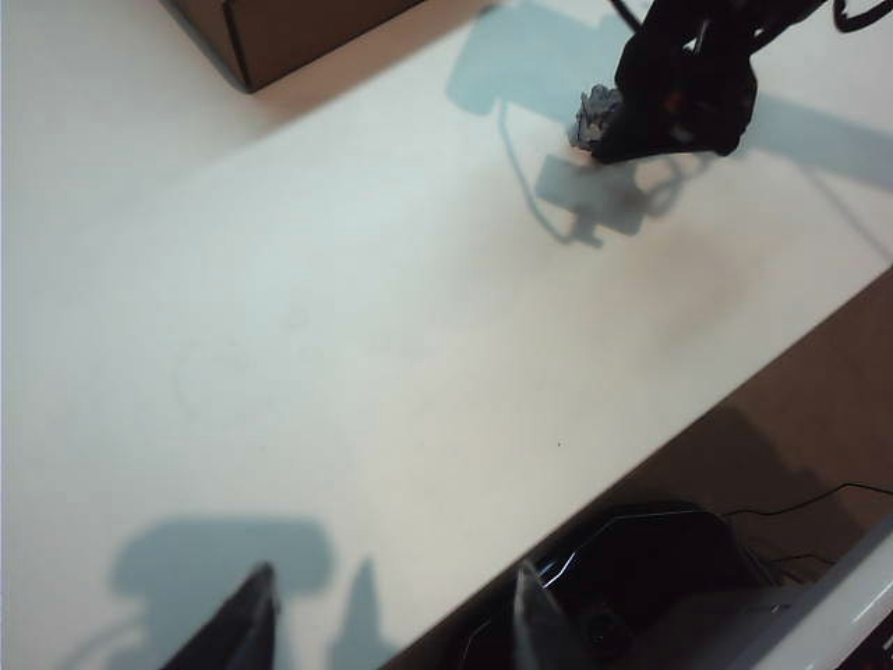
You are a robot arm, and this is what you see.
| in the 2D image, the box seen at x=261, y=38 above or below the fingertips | Above. |
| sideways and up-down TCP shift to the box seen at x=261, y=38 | 96 millimetres to the left, 54 millimetres up. |
